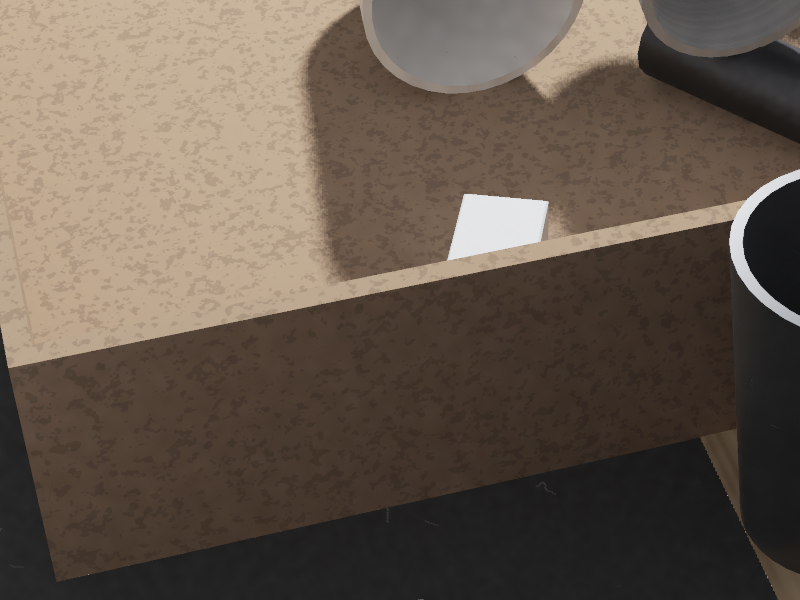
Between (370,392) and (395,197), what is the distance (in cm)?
13.2

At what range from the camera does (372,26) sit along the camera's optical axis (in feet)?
2.032

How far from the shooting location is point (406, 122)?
25.01 inches

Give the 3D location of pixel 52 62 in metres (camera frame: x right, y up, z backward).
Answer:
(-0.117, 0.080, -0.667)

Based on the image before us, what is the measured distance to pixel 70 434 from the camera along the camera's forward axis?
1.537 feet

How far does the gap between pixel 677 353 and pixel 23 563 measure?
0.578ft

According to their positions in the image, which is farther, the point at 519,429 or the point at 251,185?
the point at 251,185

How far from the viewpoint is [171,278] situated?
1.909 ft

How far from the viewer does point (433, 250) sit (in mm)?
588

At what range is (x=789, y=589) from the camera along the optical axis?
0.491 m

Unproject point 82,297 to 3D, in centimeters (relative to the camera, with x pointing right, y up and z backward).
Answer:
(-9.3, 0.1, -57.7)

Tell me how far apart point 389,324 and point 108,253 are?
147mm

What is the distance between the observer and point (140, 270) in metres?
0.585

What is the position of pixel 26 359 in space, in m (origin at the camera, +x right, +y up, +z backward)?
(-0.086, -0.014, -0.452)

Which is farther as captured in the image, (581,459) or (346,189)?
(346,189)

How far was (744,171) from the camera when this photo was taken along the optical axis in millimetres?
611

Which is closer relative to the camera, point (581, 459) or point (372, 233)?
point (581, 459)

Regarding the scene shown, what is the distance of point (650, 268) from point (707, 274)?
17 mm

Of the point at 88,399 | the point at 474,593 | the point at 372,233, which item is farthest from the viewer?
the point at 372,233

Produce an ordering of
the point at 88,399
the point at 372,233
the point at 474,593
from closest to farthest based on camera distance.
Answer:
the point at 88,399
the point at 474,593
the point at 372,233

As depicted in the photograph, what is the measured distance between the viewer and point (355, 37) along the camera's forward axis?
2.206ft

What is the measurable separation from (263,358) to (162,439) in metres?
0.033

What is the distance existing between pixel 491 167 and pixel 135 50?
137mm
